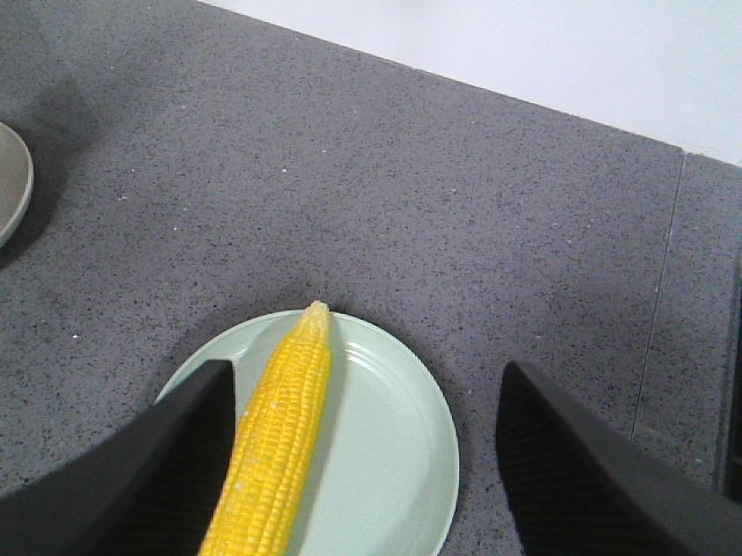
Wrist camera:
> What planar move lines the claw up with the cob at pixel (x=276, y=431), no forward motion, in m?
0.051 m to the left / 0.138 m down.
> Is the gripper currently to the right of the green plate at pixel (x=383, y=485), so that it must move left? (yes/no)
No.
> Would moving the gripper 0.26 m in its pointing direction leave it still before the green plate at pixel (x=383, y=485)? (yes/no)
No.
> Guess how far the cob at pixel (x=276, y=431) is from the lens. I need it in m.
0.329 m.
> Gripper frame: the green plate at pixel (x=383, y=485)'s up/down offset from the tool axis, in m?
0.176 m down.
